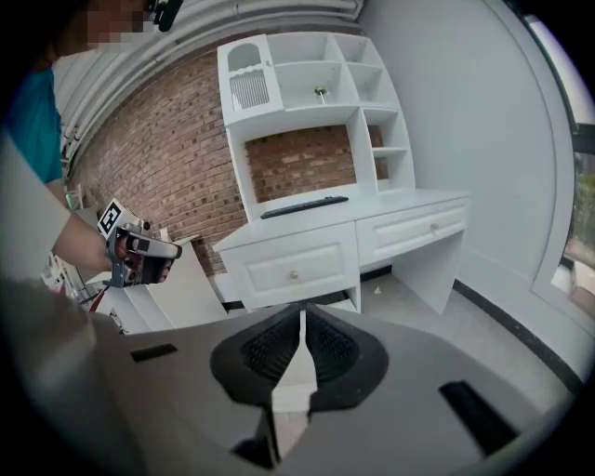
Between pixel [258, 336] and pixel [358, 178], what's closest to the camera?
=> Pixel [258, 336], it seems.
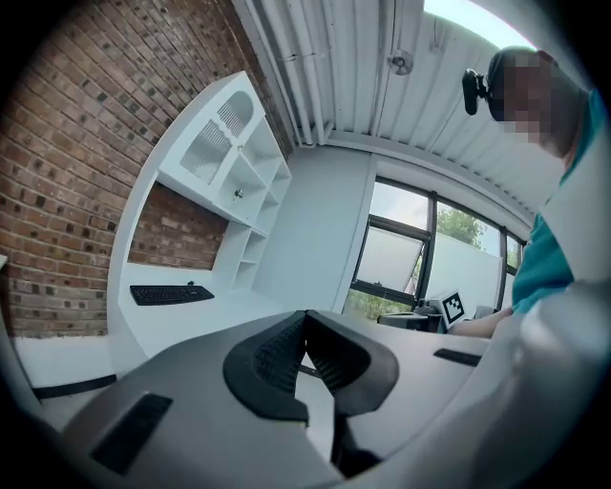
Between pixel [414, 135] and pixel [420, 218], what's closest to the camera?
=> Pixel [414, 135], it seems.
